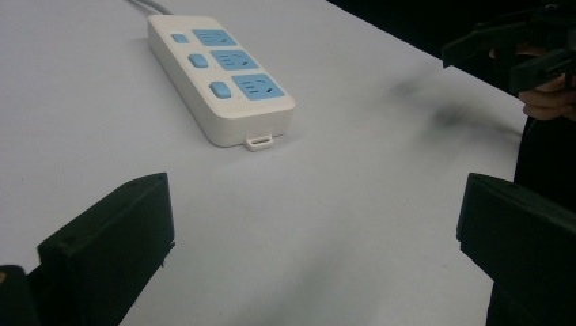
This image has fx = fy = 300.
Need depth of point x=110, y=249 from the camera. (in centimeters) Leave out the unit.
6.1
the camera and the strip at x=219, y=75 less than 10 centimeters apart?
Nope.
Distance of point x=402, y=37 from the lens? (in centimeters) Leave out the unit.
60.5
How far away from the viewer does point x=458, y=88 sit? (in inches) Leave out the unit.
17.7
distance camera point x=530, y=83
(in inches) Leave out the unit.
9.4
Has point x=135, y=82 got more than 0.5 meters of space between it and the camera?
Nope.
